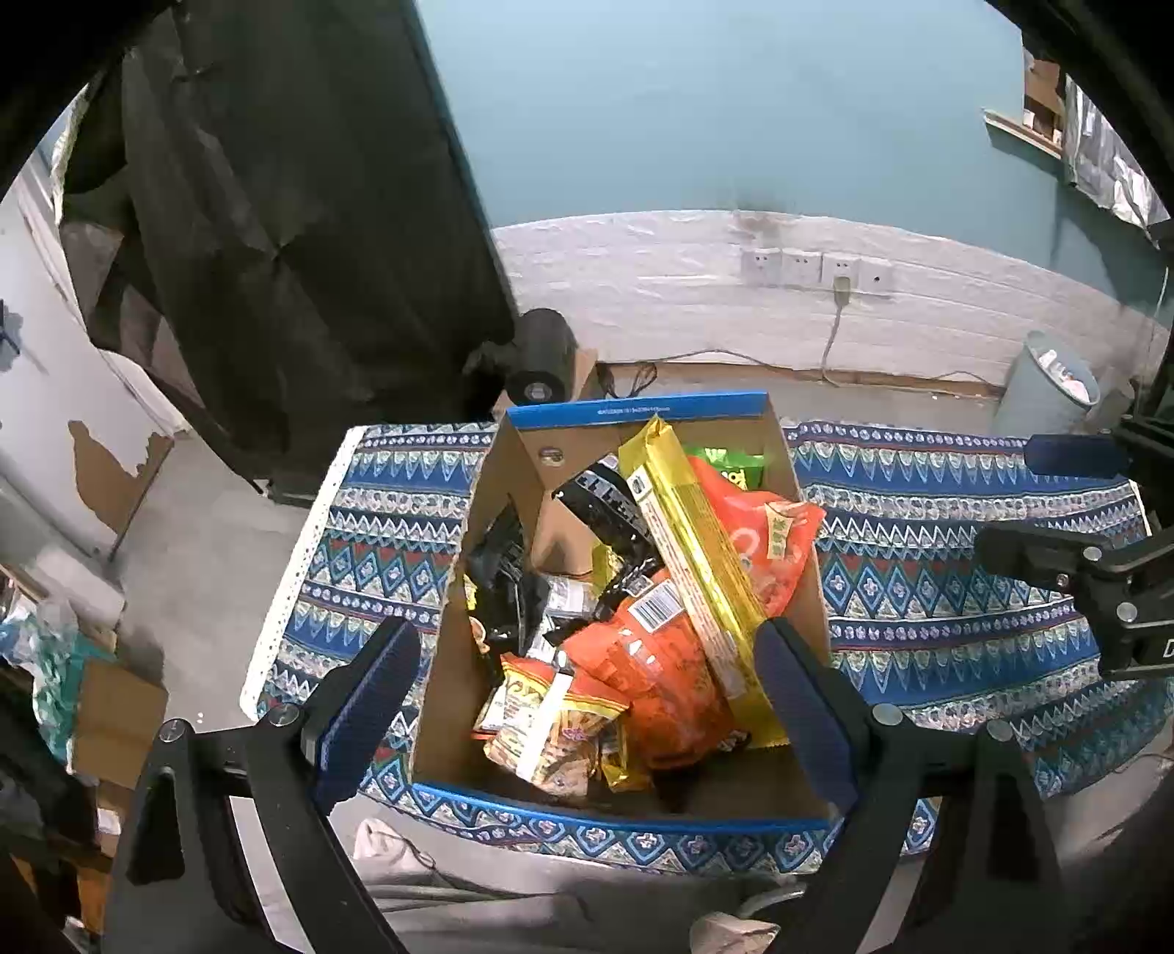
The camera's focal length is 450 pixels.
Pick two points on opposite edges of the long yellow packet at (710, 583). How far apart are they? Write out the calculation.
True span ≈ 4.1 cm
Opposite edges: (681, 597), (743, 569)
Span in pixels = √((743 - 681)² + (597 - 569)²) = 68 px
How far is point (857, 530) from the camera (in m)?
0.349
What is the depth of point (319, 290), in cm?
44.3
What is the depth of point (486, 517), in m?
0.339
